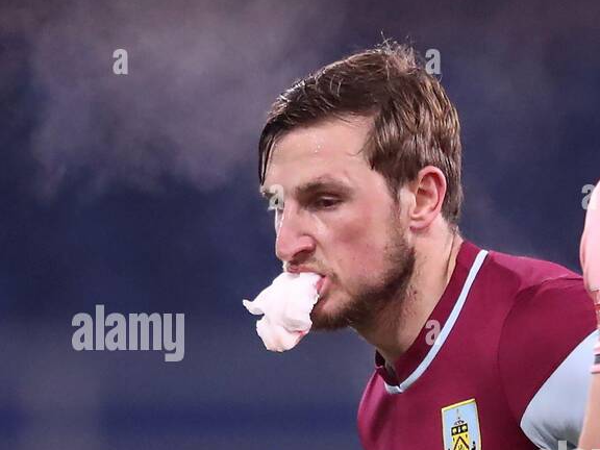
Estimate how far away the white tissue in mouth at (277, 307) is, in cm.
488.7
